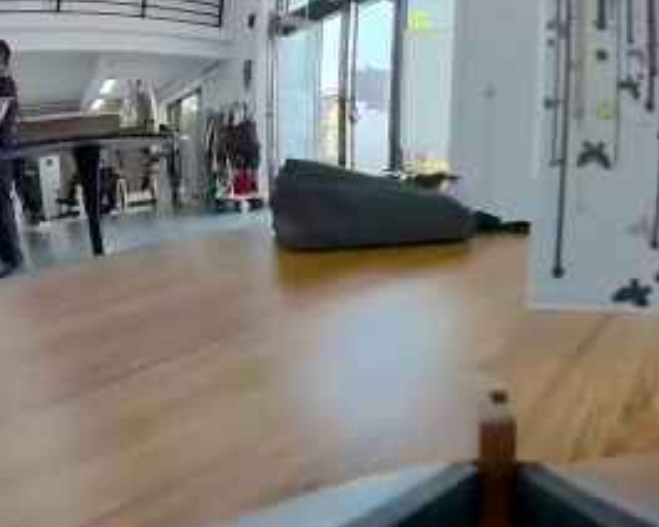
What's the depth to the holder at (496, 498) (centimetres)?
7.4 cm
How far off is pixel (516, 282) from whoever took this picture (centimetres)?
38.1 cm
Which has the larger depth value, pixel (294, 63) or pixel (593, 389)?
pixel (294, 63)
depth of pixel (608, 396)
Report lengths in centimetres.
16.5 cm
